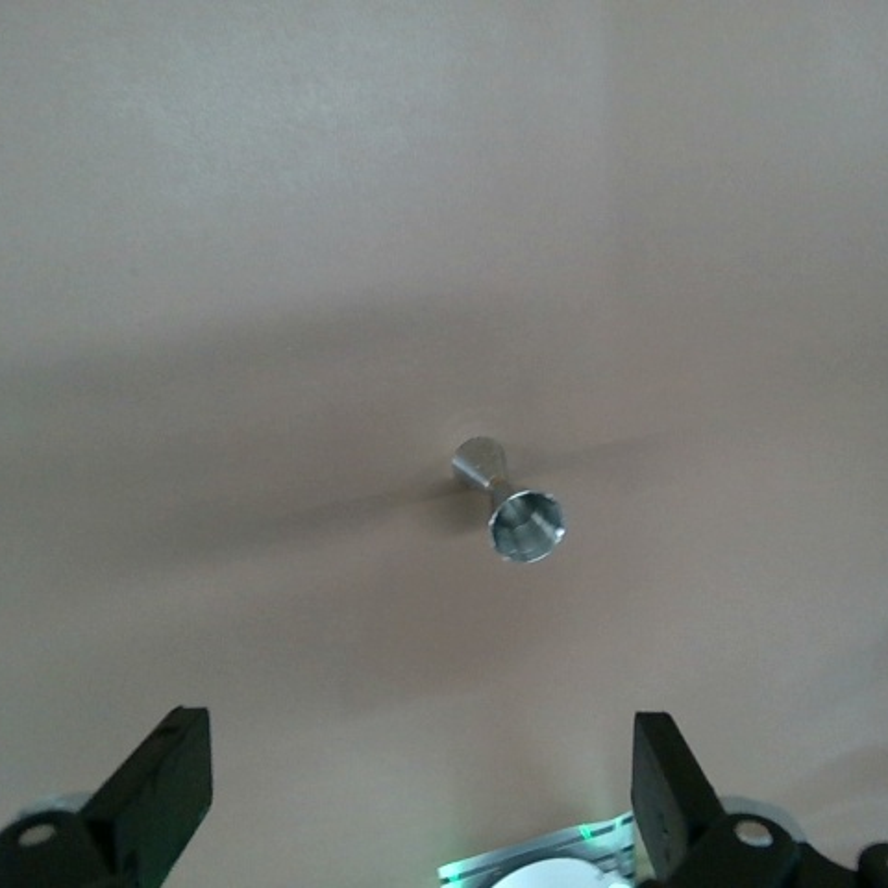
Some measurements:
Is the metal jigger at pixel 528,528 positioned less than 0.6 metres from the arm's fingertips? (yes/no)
Yes
